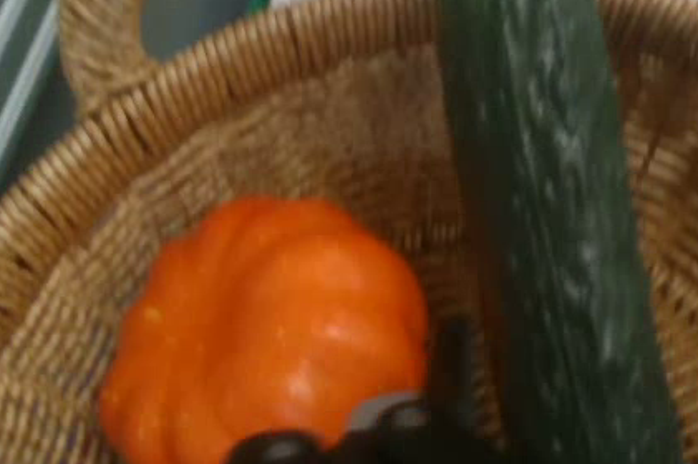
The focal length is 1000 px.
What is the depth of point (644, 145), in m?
0.258
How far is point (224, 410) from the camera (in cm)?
20.6
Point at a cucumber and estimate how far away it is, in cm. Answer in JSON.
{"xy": [557, 256], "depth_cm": 15.1}
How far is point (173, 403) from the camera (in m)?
0.213
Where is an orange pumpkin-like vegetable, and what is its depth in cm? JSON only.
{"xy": [262, 340], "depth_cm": 20.8}
